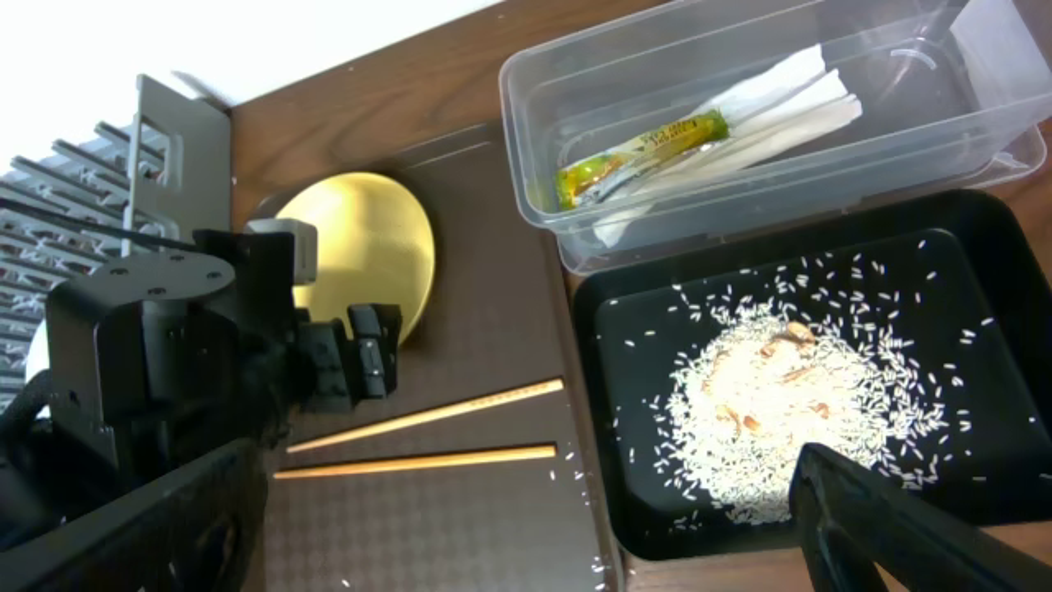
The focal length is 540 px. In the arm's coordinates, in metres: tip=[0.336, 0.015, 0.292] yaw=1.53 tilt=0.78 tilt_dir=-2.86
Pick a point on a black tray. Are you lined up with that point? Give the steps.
Black tray: at (988, 285)
Spot straight below the gripper: (648, 468)
Gap right in the image ≈ 0.219 m
Gap up in the image ≈ 0.113 m
Image right, in the arm's axes = (cos(yaw), sin(yaw)) = (cos(1.53), sin(1.53)) = (0.041, 0.999)
Image up, in the arm's axes = (-sin(yaw), cos(yaw)) = (-0.999, 0.041)
Move = gap right * image right + gap up * image up = 0.219 * (0.041, 0.999) + 0.113 * (-0.999, 0.041) = (-0.104, 0.223) m
New position = tip + move = (0.336, 0.015) + (-0.104, 0.223) = (0.232, 0.238) m
Length of the move = sqrt((-0.104)^2 + 0.223^2) = 0.246 m
Lined up (within 0.02 m)? 0.246 >= 0.02, so no
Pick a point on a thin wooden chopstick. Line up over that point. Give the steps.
Thin wooden chopstick: at (546, 387)
Spot straight below the gripper: (648, 468)
Gap right in the image ≈ -0.070 m
Gap up in the image ≈ 0.057 m
Image right, in the arm's axes = (cos(yaw), sin(yaw)) = (cos(1.53), sin(1.53)) = (0.041, 0.999)
Image up, in the arm's axes = (-sin(yaw), cos(yaw)) = (-0.999, 0.041)
Move = gap right * image right + gap up * image up = -0.070 * (0.041, 0.999) + 0.057 * (-0.999, 0.041) = (-0.060, -0.068) m
New position = tip + move = (0.336, 0.015) + (-0.060, -0.068) = (0.276, -0.053) m
Length of the move = sqrt((-0.060)^2 + (-0.068)^2) = 0.091 m
Already lined up (within 0.02 m)? 0.091 >= 0.02, so no
